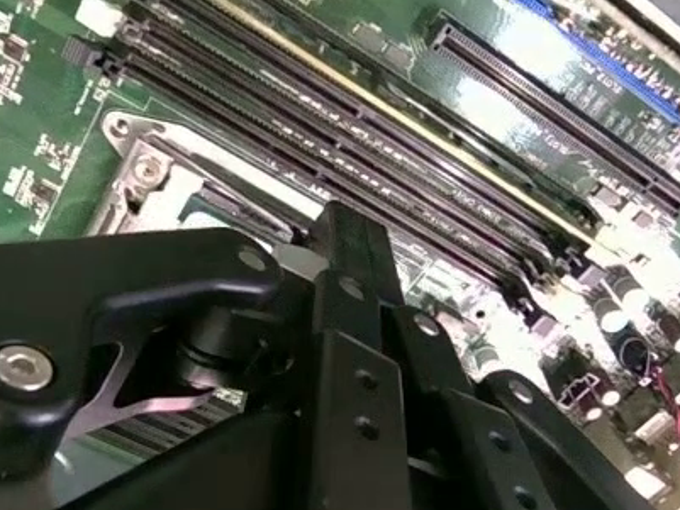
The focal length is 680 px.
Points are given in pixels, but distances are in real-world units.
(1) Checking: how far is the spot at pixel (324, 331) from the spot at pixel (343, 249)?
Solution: Roughly 37 mm.
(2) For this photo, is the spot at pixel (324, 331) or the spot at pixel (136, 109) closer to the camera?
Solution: The spot at pixel (324, 331).
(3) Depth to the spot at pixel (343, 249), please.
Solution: Roughly 133 mm.
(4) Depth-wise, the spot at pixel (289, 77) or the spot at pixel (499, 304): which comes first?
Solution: The spot at pixel (289, 77).
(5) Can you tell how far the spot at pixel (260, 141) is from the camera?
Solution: Roughly 186 mm.
